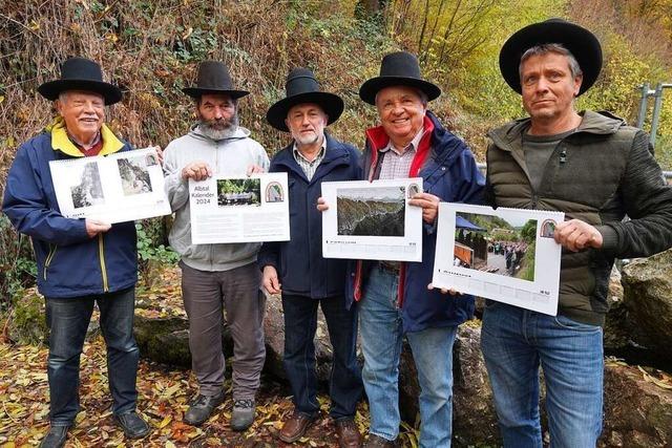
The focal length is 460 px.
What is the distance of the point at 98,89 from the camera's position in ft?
10.9

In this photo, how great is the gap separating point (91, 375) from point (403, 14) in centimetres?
1253

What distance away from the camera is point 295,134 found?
3.30 meters

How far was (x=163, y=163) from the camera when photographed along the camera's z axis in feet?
11.8

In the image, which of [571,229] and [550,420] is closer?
[571,229]

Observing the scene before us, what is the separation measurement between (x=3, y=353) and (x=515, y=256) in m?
5.67

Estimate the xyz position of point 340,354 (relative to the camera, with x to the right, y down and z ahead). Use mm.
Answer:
(35, 977, 3449)

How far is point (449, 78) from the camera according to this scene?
14.4 metres

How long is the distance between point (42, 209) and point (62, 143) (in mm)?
482

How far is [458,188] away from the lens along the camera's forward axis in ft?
9.25

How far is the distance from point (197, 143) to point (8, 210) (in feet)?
4.44

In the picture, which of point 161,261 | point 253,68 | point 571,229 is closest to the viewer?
point 571,229

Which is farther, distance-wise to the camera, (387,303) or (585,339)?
(387,303)

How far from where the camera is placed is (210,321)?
147 inches

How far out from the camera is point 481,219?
2.43 m

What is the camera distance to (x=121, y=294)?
11.5 feet

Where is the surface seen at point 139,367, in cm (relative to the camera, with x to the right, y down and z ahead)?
(-203, 148, 474)

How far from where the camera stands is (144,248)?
6.41 meters

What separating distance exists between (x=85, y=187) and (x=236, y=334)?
5.23ft

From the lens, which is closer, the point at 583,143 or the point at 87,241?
the point at 583,143

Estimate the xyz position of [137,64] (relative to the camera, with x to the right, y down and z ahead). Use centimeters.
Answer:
(-308, -247, 712)

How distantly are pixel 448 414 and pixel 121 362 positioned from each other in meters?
2.51

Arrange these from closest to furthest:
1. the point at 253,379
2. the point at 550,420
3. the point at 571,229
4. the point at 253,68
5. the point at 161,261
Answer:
the point at 571,229 < the point at 550,420 < the point at 253,379 < the point at 161,261 < the point at 253,68
